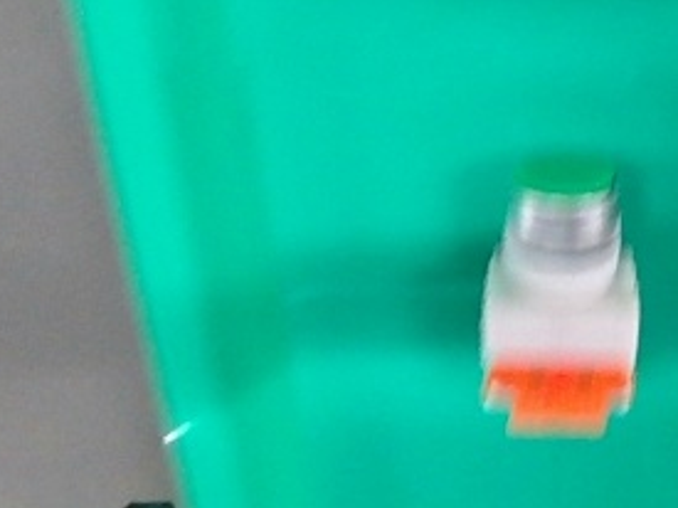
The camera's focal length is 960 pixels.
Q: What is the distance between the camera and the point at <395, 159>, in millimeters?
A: 242 mm
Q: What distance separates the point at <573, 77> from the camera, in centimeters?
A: 22.2 cm
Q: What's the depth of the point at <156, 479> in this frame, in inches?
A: 12.3 in
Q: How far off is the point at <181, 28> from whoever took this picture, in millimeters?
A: 222 mm
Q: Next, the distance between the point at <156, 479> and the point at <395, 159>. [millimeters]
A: 135 mm
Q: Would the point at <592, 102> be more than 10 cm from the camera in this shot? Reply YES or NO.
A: YES
